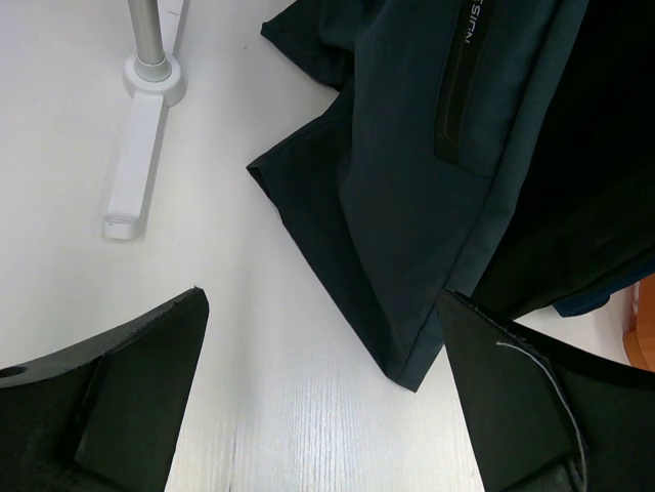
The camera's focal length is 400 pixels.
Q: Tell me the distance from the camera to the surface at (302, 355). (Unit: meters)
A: about 0.374m
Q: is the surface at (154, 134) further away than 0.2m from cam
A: yes
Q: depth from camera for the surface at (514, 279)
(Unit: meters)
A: about 0.319m
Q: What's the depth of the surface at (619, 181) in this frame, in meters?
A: about 0.239m
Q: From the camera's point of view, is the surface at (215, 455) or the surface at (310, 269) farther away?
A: the surface at (310, 269)
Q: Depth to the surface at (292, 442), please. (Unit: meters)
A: about 0.347m
